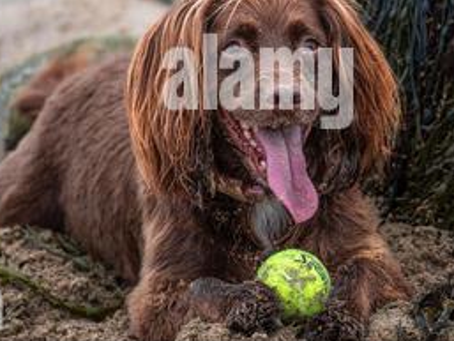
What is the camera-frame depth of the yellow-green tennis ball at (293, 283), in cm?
453.9
